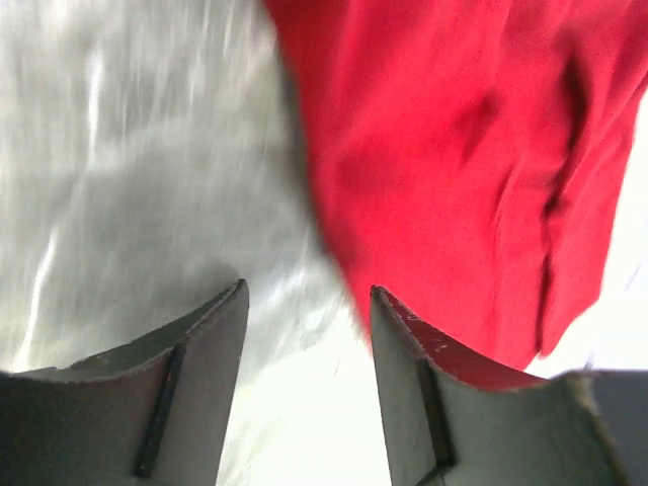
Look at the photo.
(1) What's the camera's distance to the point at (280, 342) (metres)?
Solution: approx. 0.180 metres
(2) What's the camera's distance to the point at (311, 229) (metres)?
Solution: approx. 0.161 metres
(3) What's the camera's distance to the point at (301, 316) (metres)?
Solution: approx. 0.180 metres
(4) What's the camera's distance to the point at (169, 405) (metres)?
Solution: approx. 0.079 metres
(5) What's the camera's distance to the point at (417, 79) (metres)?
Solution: approx. 0.146 metres
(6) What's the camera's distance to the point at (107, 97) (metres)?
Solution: approx. 0.100 metres
